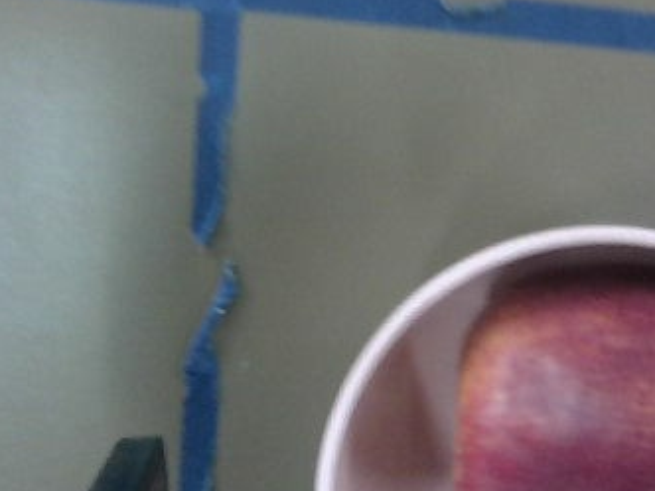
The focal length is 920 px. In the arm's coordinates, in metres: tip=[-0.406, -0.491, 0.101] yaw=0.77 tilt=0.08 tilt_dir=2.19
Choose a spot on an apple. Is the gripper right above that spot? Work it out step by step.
Apple: at (606, 381)
Where the gripper would land: (424, 363)
Gap right in the picture ≈ 0.033 m
Gap up in the picture ≈ 0.008 m
Picture right, in the arm's axes = (cos(yaw), sin(yaw)) = (cos(0.77), sin(0.77)) = (0.718, 0.696)
Picture up, in the arm's axes = (-sin(yaw), cos(yaw)) = (-0.696, 0.718)
Move = gap right × picture right + gap up × picture up = 0.033 × (0.718, 0.696) + 0.008 × (-0.696, 0.718) = (0.018, 0.029) m
Target = tip + move = (-0.406, -0.491) + (0.018, 0.029) = (-0.388, -0.462) m
Length of the move = √(0.018² + 0.029²) = 0.034 m
Lined up (within 0.02 m)? 0.034 ≥ 0.02, so no
